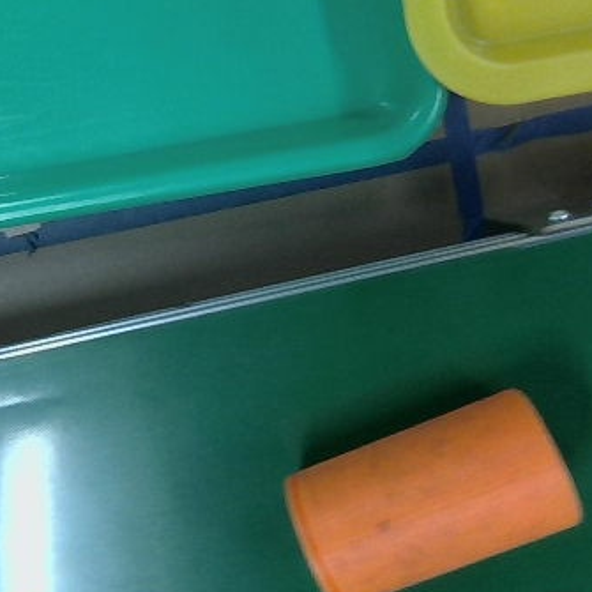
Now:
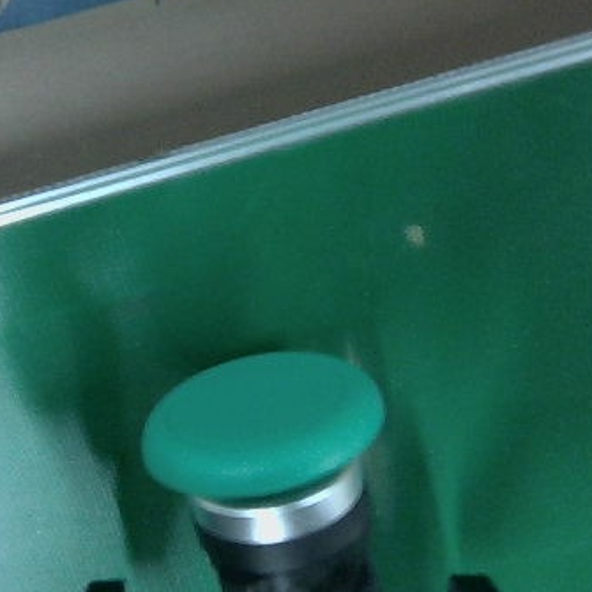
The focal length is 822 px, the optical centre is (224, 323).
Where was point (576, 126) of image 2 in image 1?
[176, 350]
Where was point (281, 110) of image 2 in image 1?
[99, 315]
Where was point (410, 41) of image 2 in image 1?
[171, 281]
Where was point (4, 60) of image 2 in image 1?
out of view
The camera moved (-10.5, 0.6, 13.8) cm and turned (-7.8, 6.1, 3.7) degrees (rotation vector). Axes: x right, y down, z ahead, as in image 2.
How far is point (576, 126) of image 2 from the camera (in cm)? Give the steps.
In image 1: (176, 350)
Lens distortion: small
Without the rotation = (176, 350) rotated by (7.8, -6.1, -3.7) degrees = (85, 243)
Parallax in x = 85 - 576 = -491 px
Pixels from centre = 85 - 224 = -139 px
Depth = (focal length * move right - pixels from centre * move ahead) / parallax = (822 * (-10.5) - (-139) * 13.8) / (-491) = (-8631 - (-1918.2)) / (-491) = -6712.8 / (-491) = 13.7 cm
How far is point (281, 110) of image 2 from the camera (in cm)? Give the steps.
In image 1: (99, 315)
Lens distortion: small
Without the rotation = (99, 315) rotated by (7.8, -6.1, -3.7) degrees = (2, 212)
Parallax in x = 2 - 281 = -279 px
Pixels from centre = 2 - 224 = -222 px
Depth = (focal length * move right - pixels from centre * move ahead) / parallax = (822 * (-10.5) - (-222) * 13.8) / (-279) = (-8631 - (-3063.6)) / (-279) = -5567.4 / (-279) = 20.0 cm
